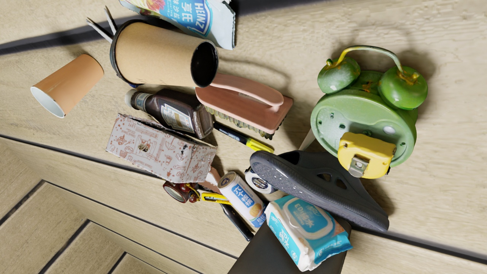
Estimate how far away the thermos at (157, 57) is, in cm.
47.8
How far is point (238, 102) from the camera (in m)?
0.468
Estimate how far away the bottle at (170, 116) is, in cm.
65.3
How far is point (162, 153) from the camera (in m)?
0.687
